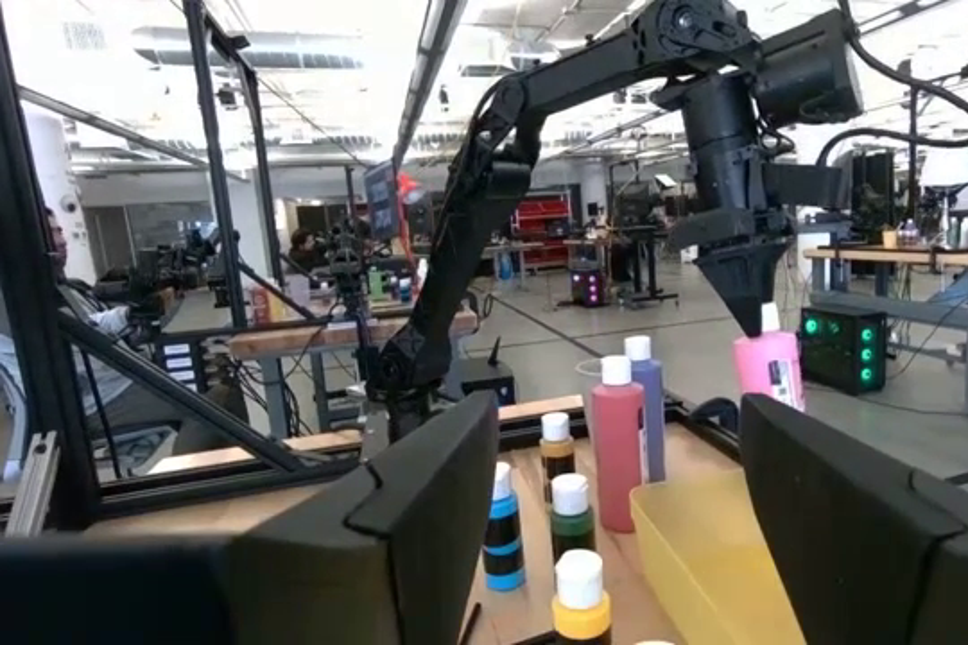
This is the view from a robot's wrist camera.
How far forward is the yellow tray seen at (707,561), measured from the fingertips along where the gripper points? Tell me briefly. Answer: Roughly 0.293 metres ahead of the tips.
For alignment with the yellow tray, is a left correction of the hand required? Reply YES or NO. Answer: NO.
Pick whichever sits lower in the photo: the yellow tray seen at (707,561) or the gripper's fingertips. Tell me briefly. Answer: The yellow tray seen at (707,561) is lower in the photo.
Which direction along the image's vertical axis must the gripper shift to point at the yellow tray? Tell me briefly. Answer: Go down to aim at the yellow tray.
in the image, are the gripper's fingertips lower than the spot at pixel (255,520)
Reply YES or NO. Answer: NO.
